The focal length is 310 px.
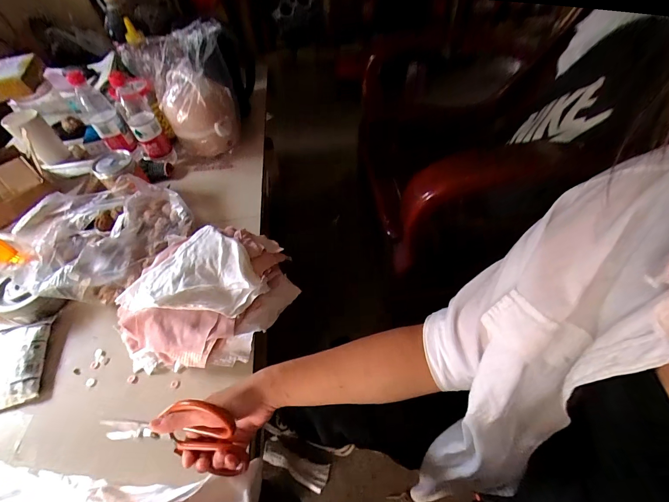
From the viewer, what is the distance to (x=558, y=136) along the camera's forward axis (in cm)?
68.1

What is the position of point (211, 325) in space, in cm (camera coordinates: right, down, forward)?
(-19.4, 11.7, 48.2)

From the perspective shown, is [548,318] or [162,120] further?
[162,120]

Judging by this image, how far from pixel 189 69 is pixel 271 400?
680 mm

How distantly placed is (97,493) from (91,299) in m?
0.301

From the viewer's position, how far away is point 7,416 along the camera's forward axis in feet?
1.498

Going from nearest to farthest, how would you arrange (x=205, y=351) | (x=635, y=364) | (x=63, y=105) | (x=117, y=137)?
(x=635, y=364) < (x=205, y=351) < (x=117, y=137) < (x=63, y=105)

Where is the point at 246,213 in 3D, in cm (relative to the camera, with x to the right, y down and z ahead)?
(-21.3, -9.1, 73.7)

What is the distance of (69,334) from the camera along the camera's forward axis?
1.750ft

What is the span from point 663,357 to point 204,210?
75.4 cm

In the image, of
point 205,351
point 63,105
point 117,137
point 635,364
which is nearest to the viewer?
point 635,364

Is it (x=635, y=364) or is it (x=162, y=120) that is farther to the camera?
(x=162, y=120)

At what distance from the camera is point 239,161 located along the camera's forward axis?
780 millimetres

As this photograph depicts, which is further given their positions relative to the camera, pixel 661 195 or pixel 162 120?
pixel 162 120

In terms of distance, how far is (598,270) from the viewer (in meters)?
0.238

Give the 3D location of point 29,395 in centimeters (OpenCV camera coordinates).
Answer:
(-46.5, 22.1, 46.4)

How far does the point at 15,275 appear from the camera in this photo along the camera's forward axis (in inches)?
19.69

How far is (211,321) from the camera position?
1.608ft

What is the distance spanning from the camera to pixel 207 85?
2.250 ft

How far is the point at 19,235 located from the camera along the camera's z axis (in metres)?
0.609

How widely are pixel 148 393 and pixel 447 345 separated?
45.0 centimetres

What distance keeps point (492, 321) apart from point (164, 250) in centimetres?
54.1

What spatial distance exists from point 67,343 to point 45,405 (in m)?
0.098
